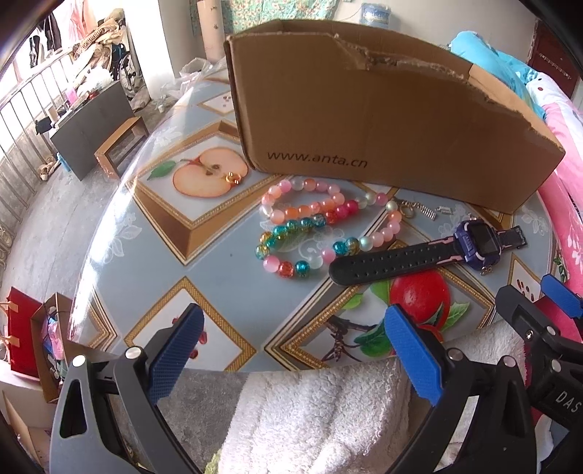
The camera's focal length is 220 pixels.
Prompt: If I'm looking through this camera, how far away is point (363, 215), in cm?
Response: 16.0 centimeters.

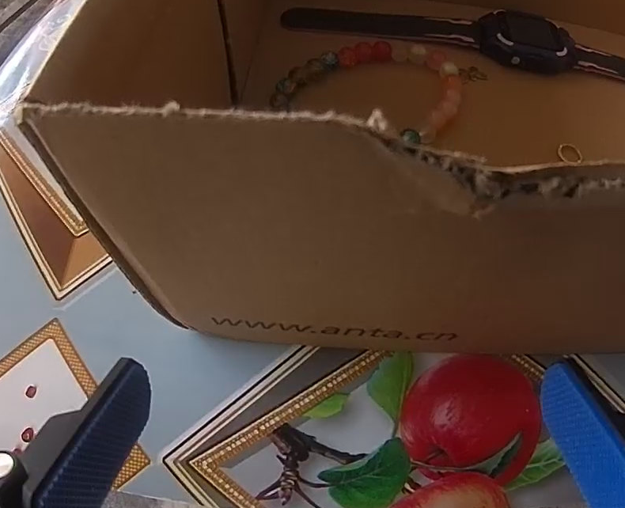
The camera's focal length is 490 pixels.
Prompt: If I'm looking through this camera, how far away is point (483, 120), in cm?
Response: 21.5 centimeters.

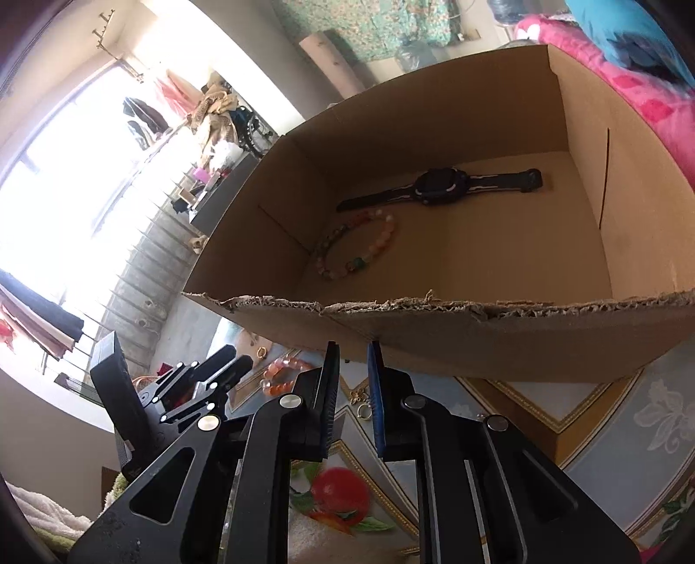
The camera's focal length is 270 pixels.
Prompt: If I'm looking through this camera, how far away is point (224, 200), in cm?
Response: 133.6 centimeters.

